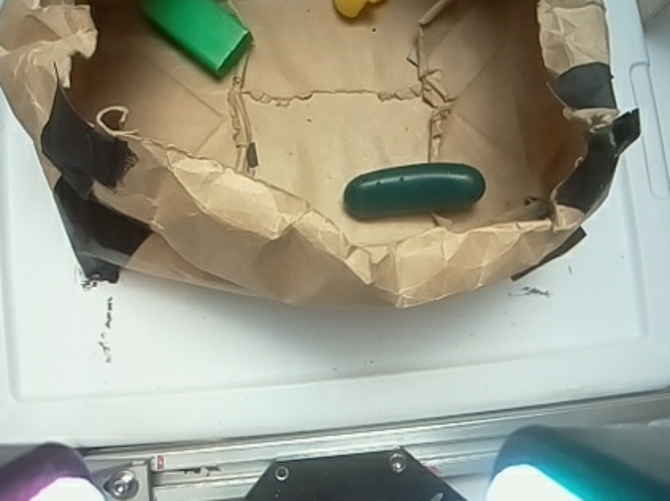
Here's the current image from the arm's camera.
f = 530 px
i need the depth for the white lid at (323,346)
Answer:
28.5 cm.
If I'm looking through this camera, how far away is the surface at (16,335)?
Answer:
27.2 cm.
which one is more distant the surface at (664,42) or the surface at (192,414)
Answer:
The surface at (664,42).
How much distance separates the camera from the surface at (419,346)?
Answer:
29.0 cm.
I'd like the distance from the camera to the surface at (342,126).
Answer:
30.5 cm.
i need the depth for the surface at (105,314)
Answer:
27.8 cm.
